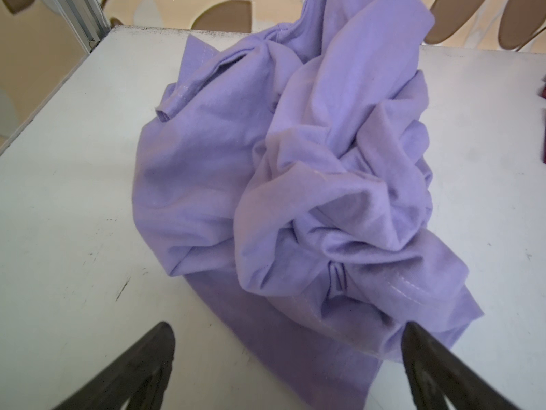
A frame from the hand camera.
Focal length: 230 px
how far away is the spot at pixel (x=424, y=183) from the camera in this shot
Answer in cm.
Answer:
approximately 10.3 cm
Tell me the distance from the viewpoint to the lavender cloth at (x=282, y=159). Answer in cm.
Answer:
approximately 10.4 cm
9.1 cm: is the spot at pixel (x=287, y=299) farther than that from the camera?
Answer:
yes
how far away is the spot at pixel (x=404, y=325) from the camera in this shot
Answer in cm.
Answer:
approximately 11.6 cm
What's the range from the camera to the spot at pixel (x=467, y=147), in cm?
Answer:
approximately 22.0 cm
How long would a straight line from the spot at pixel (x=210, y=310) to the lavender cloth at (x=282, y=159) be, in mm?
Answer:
approximately 103 mm
